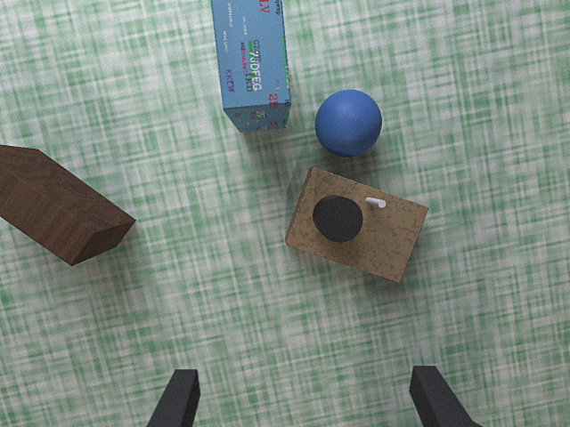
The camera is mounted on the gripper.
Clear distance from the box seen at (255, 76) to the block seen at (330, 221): 33 mm
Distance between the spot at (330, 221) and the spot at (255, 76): 89 mm
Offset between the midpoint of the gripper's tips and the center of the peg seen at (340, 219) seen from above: 45 mm
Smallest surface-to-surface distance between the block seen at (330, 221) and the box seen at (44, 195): 107 mm
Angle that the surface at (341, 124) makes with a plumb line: 66 deg
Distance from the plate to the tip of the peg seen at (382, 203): 28 mm
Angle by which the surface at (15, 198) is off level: 0 deg
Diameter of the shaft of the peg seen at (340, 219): 27 mm
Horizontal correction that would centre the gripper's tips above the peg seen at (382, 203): 68 mm
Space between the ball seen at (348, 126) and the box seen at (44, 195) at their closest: 139 mm
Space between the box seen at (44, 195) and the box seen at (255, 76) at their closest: 97 mm
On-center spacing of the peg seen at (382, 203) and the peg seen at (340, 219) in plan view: 25 mm
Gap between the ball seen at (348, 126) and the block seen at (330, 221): 12 mm
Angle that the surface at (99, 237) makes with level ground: 90 deg
